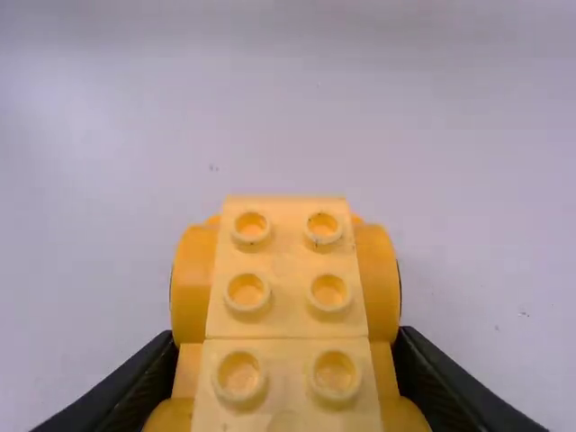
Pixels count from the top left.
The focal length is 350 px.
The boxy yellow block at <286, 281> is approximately 29 mm in width.
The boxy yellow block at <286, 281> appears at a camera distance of 70 mm.
